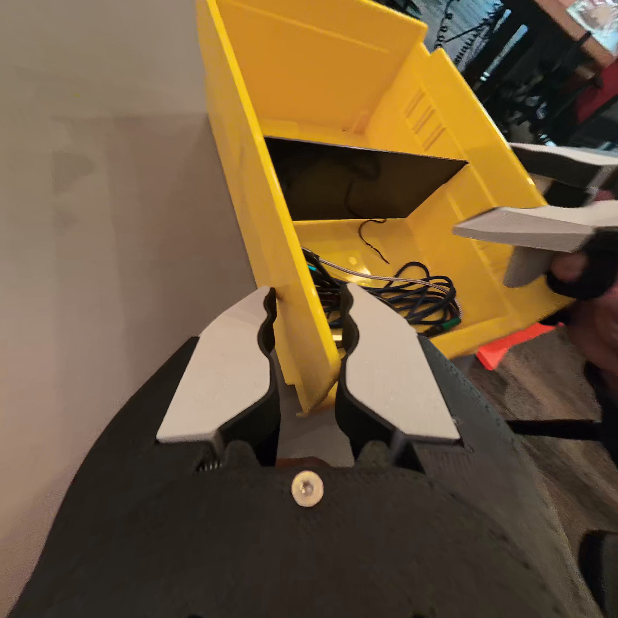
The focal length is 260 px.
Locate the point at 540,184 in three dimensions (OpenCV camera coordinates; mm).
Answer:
(187, -100, 209)

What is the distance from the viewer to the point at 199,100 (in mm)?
251

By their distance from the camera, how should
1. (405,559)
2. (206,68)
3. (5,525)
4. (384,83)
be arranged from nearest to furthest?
(405,559) → (5,525) → (206,68) → (384,83)

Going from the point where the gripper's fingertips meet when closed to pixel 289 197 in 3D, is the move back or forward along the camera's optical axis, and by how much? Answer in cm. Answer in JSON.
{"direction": "forward", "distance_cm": 5.3}

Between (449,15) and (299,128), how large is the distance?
427.2 cm

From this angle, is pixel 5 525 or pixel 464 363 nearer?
pixel 5 525

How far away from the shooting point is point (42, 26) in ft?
0.718

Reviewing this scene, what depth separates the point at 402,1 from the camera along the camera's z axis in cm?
251.3

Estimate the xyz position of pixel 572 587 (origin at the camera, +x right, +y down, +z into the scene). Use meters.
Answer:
(0.042, 0.044, 0.041)

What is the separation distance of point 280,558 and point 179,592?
0.58 inches

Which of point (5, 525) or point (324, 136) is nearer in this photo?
point (5, 525)

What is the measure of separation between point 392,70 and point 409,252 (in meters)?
0.184

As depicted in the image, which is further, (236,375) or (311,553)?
(236,375)

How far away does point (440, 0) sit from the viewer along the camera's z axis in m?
3.334

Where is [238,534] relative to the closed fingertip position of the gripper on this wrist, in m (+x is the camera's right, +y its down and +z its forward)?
(-0.012, 0.048, -0.099)

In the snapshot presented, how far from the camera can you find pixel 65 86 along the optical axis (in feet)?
0.675

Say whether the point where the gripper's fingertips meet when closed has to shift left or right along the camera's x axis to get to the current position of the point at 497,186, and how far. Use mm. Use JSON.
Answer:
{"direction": "right", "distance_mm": 154}

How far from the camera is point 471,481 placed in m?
0.053

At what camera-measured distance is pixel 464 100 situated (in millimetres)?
223

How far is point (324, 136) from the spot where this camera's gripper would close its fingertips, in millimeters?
233

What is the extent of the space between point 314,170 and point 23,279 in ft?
0.617

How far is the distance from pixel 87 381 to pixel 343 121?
1.109ft

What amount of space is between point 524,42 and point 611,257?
7.883ft

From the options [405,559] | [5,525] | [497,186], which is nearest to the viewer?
[405,559]

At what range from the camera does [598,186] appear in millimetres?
188

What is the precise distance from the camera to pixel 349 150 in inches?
6.69

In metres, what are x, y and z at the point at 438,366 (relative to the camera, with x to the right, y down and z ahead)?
(0.040, 0.018, 0.080)
